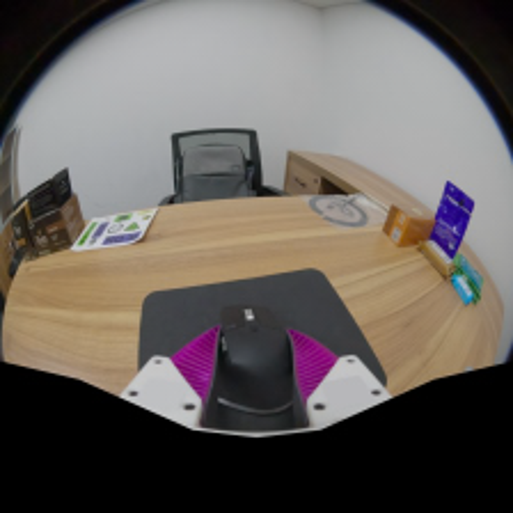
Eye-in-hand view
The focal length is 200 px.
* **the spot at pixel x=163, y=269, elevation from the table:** 0mm
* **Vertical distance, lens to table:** 199mm
